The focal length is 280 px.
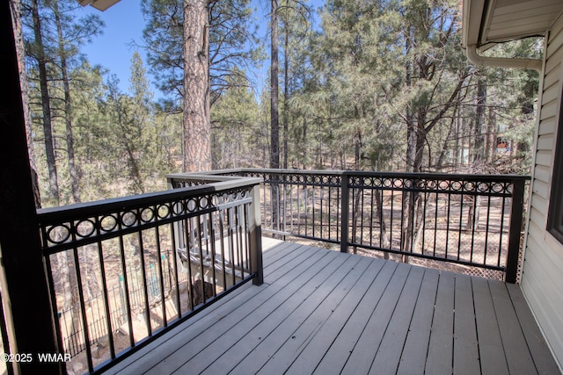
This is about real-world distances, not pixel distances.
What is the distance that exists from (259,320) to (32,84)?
386 inches

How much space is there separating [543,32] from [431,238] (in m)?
9.74

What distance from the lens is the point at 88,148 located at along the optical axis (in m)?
10.9

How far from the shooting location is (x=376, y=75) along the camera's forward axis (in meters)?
6.63

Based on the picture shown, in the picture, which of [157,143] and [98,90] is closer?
[98,90]

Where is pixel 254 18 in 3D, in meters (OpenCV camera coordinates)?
(-0.76, -4.82, 7.99)

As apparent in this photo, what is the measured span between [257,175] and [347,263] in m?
1.90

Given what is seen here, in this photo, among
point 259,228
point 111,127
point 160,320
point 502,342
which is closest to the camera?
point 502,342

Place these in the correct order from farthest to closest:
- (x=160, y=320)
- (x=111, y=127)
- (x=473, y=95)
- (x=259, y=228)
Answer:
(x=111, y=127), (x=160, y=320), (x=473, y=95), (x=259, y=228)

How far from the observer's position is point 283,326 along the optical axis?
2.07m

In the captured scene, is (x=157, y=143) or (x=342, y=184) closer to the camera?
(x=342, y=184)

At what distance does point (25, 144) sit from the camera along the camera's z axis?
1083mm

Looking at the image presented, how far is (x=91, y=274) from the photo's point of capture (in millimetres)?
10891

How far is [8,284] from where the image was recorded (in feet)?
3.53

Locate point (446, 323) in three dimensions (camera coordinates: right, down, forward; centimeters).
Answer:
(121, 100, 207)

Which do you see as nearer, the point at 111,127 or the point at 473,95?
the point at 473,95

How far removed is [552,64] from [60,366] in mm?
3643

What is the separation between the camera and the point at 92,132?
1024 cm

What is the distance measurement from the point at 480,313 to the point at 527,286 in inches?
23.0

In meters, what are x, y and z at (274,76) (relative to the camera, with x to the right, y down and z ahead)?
(-0.21, -3.47, 8.80)

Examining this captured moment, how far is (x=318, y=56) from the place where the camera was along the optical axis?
26.0ft

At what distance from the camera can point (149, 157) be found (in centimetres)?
1185

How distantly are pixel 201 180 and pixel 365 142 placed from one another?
202 inches
